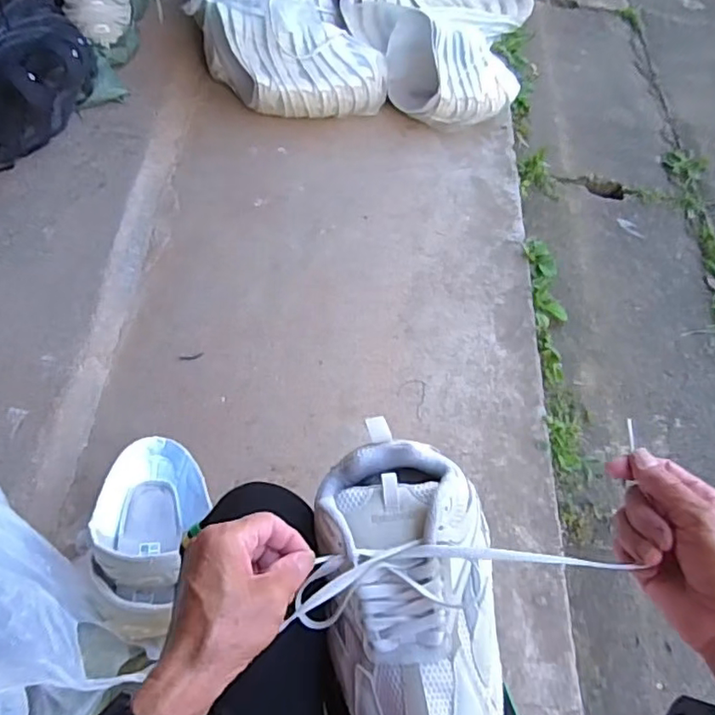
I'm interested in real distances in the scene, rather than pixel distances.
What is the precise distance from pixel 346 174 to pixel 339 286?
0.29 m

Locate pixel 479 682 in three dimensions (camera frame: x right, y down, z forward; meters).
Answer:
(0.080, 0.213, 0.383)

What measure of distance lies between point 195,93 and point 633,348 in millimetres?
1104

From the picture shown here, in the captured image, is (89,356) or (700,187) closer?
(89,356)

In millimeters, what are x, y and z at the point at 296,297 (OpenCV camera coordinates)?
(-113, -111, 1053)

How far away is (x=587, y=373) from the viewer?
41.31 inches

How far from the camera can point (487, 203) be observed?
3.935 feet

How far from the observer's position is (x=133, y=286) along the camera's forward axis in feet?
3.39

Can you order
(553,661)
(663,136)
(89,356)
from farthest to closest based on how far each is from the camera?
(663,136)
(89,356)
(553,661)

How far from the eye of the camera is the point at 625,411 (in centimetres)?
101.6

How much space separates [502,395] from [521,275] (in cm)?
26.2

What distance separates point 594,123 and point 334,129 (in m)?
0.64

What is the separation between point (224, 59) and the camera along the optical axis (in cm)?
121.3

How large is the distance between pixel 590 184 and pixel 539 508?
2.556ft

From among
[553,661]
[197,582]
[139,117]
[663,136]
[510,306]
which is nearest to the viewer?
[197,582]

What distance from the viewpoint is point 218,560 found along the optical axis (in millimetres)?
317

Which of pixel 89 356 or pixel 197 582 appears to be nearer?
pixel 197 582

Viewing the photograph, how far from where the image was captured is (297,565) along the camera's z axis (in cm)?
35.8

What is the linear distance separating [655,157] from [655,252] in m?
0.29

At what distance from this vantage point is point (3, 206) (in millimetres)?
1099

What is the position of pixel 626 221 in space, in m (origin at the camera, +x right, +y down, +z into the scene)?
(0.574, -0.291, 1.232)

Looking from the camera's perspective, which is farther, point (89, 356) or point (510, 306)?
point (510, 306)

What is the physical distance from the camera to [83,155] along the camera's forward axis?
1.18 m
